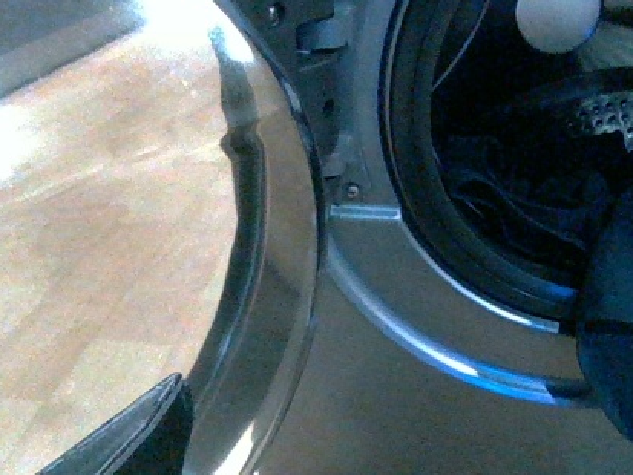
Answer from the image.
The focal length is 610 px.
Q: Looking at this photo, what's the depth of the spot at [593, 373]?
A: Approximately 43.4 centimetres
Q: I'd like to know how much farther the spot at [578, 394] is than the spot at [279, 16] from where the camera is.
A: Approximately 18.4 centimetres
Q: How far back from the lens is the spot at [474, 293]?
A: Approximately 48.5 centimetres
